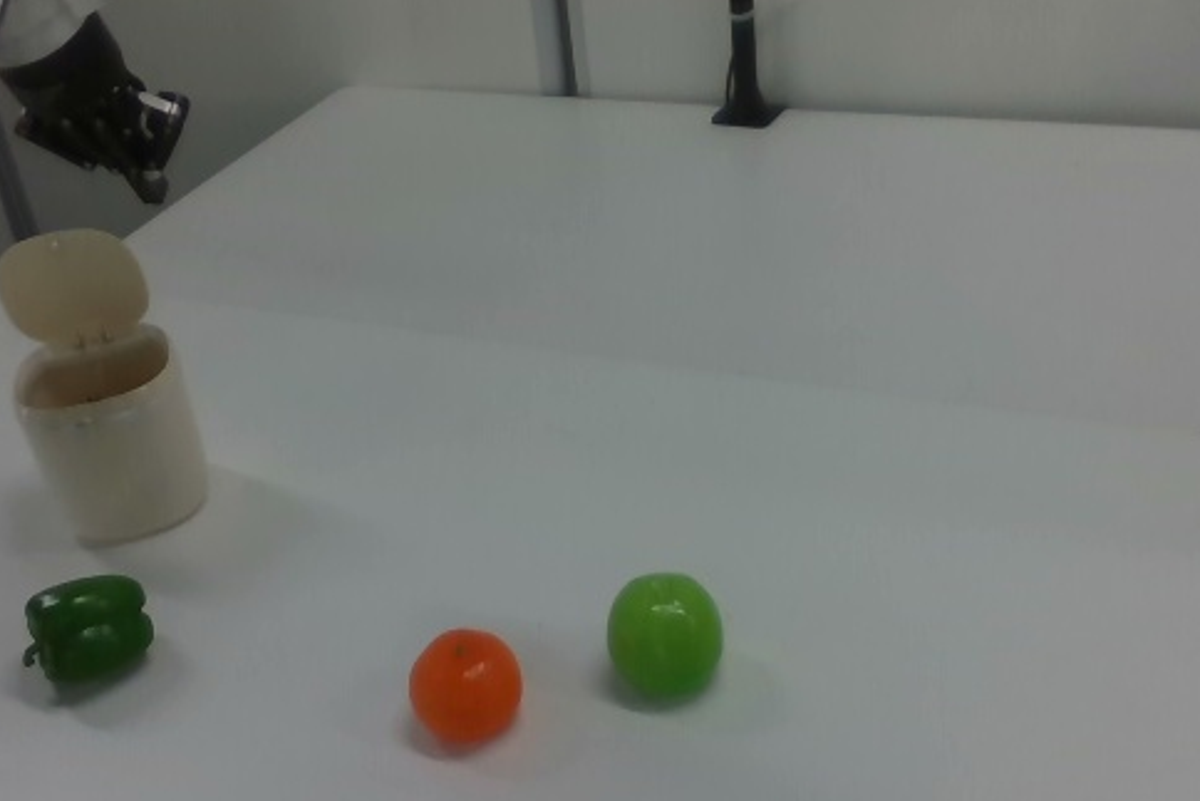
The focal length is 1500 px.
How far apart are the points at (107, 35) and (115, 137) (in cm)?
7.6
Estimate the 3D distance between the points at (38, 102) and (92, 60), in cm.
4.6
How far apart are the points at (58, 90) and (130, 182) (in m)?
0.128
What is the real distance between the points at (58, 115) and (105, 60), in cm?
4.7
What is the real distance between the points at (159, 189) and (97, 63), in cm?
14.0
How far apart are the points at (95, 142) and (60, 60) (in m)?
0.100
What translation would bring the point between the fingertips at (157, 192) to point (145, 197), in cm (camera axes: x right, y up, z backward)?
-0.6, -0.6, 1.3
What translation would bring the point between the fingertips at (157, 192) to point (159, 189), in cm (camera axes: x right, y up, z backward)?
0.6, -0.1, 1.7
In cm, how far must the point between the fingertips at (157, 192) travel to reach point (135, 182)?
2.8
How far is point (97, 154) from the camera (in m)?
1.044
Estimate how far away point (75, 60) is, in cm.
94.9
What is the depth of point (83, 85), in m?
0.963
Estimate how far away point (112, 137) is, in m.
1.023
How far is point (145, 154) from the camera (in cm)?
105.3
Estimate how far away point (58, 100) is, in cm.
96.4
